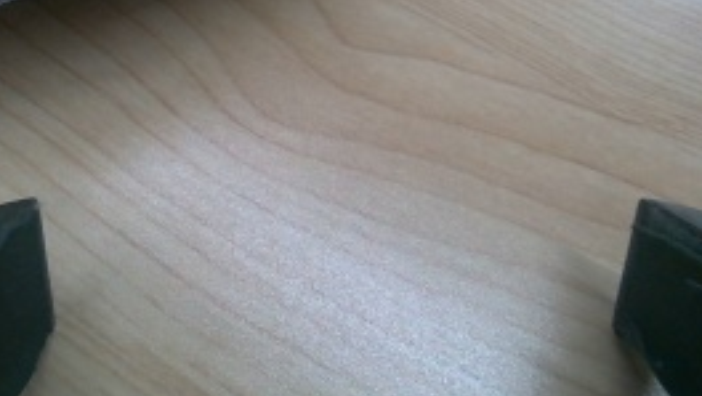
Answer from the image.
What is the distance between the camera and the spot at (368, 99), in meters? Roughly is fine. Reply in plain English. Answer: Close to 0.12 metres.
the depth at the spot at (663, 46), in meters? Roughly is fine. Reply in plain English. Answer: 0.13 metres from the camera.
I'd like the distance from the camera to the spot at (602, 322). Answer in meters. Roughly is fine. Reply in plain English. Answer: It's roughly 0.10 metres from the lens.
